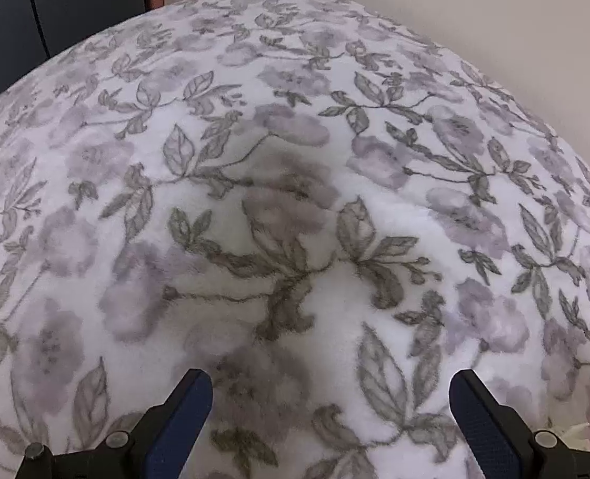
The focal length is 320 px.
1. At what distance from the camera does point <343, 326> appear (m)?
0.172 m
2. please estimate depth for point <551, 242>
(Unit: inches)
8.7 in
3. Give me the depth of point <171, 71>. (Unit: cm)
29.7 cm
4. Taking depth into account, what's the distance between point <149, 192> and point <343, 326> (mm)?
159 mm
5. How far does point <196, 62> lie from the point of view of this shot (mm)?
307 mm
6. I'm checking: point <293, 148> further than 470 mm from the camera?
no
